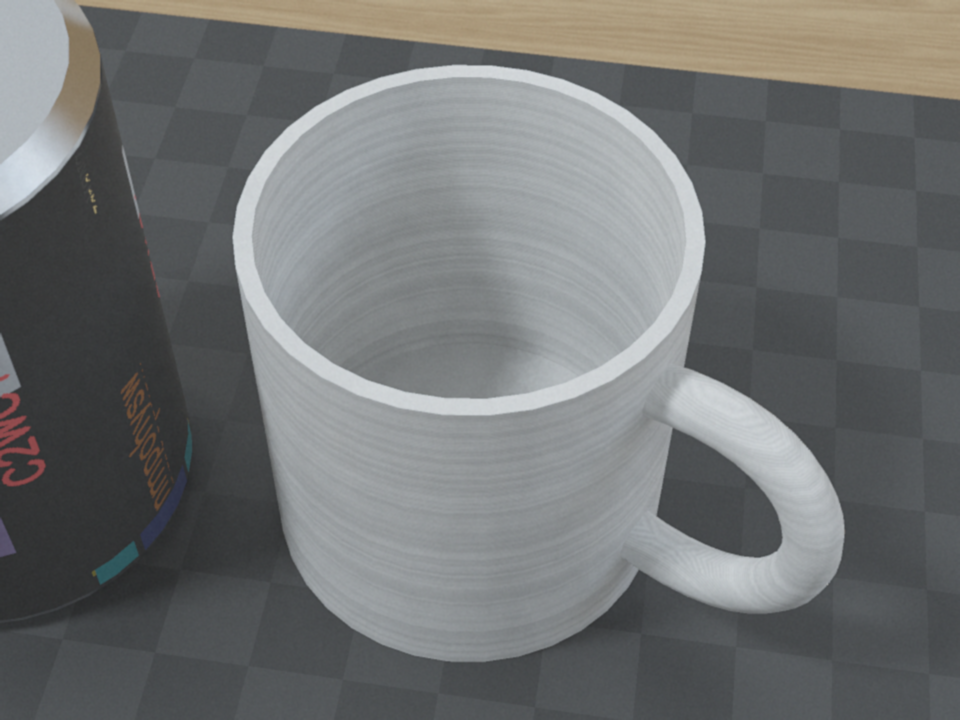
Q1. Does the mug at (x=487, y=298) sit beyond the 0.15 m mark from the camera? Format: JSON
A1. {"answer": true}

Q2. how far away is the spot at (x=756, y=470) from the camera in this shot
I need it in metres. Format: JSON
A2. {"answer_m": 0.244}

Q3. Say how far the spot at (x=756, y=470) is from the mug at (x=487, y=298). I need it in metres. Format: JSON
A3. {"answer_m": 0.097}

